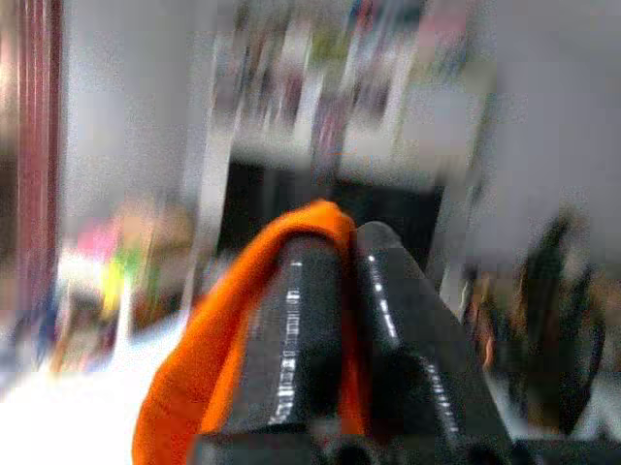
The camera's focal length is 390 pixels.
1. Give me the range from the camera to the surface at x=213, y=301. In centimetres, please.
8.4 centimetres
2. Give me the range from the camera to the surface at x=203, y=350. In centimetres, please.
8.4 centimetres
3. Give me the range from the camera to the surface at x=389, y=449. In centimetres, please.
6.5 centimetres
